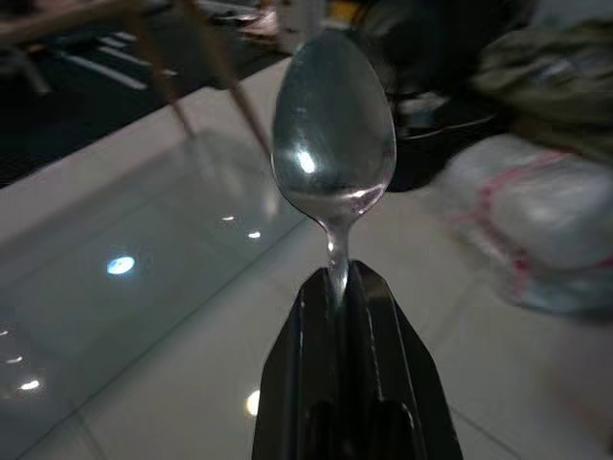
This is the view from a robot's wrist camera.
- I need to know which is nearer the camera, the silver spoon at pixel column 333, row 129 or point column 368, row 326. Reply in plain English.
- Between the silver spoon at pixel column 333, row 129 and point column 368, row 326, the one that comes first in depth is point column 368, row 326.
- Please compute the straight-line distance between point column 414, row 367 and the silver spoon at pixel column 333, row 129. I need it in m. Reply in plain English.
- Between point column 414, row 367 and the silver spoon at pixel column 333, row 129, the distance is 0.075 m.
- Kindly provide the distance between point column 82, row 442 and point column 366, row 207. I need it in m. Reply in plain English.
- The 3D distance between point column 82, row 442 and point column 366, row 207 comes to 0.999 m.
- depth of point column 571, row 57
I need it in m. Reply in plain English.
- Point column 571, row 57 is at a depth of 1.016 m.
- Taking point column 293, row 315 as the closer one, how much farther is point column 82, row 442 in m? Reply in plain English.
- Seen from the camera, point column 82, row 442 lies further off than point column 293, row 315 by about 0.758 m.
